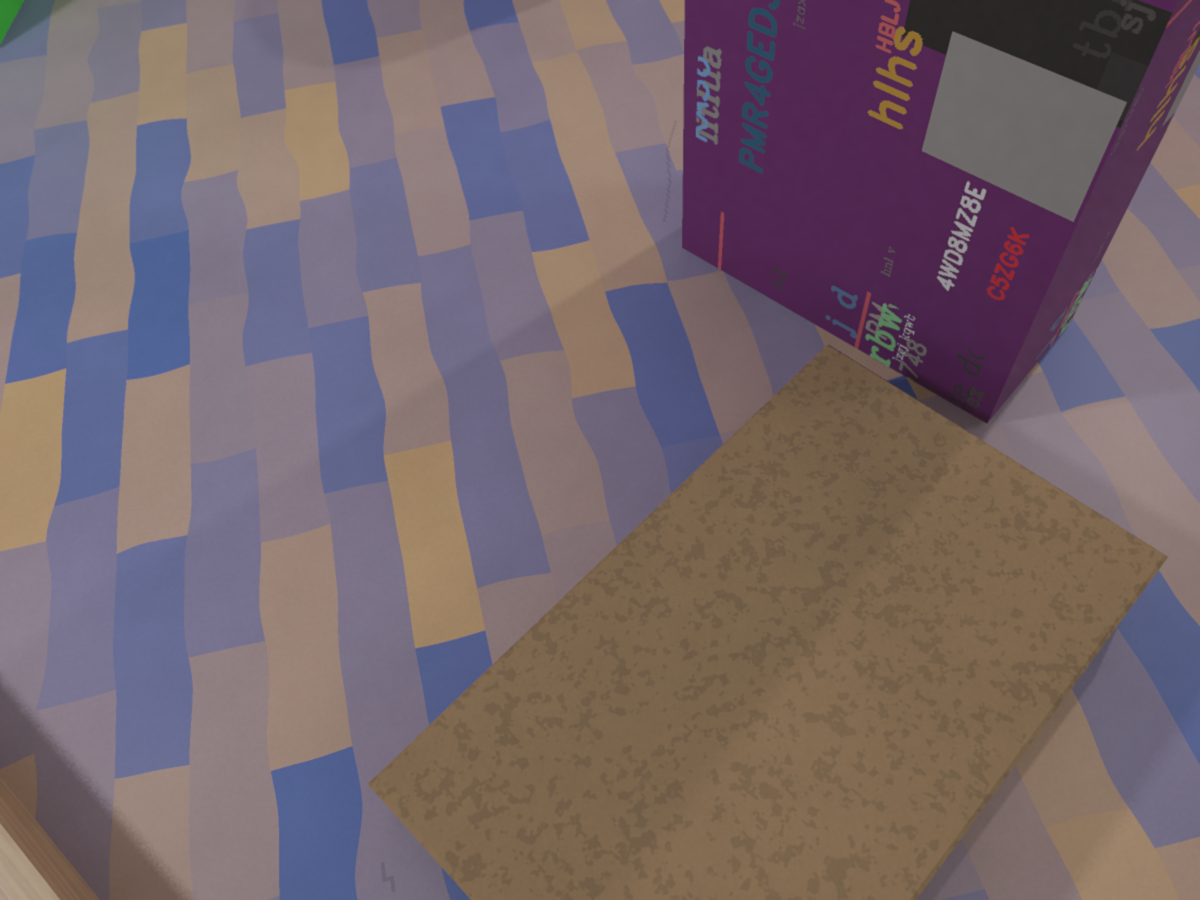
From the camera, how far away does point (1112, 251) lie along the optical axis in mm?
269

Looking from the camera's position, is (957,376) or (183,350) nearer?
(957,376)

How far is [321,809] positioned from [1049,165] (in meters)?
0.185

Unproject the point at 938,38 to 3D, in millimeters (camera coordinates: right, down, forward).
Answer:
(61, -74, 180)

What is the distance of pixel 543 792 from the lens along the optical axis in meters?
0.178

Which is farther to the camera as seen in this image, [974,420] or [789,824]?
[974,420]

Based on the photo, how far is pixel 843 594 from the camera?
19.6 centimetres

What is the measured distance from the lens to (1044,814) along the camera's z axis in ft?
0.625

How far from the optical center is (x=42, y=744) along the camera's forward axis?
210 millimetres

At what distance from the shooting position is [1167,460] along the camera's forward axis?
0.761ft

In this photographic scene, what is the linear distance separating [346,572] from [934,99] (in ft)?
0.518

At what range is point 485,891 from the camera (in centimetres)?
17.0

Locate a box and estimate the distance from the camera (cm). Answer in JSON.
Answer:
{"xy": [780, 669], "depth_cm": 18.8}

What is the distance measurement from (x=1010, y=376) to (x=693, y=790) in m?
0.119

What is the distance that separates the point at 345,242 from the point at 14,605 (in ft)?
0.417

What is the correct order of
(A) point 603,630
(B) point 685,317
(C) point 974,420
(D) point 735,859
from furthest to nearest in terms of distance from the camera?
(B) point 685,317 → (C) point 974,420 → (A) point 603,630 → (D) point 735,859

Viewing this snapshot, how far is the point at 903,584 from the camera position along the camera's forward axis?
19.6 centimetres

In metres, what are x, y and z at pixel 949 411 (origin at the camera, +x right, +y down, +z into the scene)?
(0.085, -0.009, 0.243)
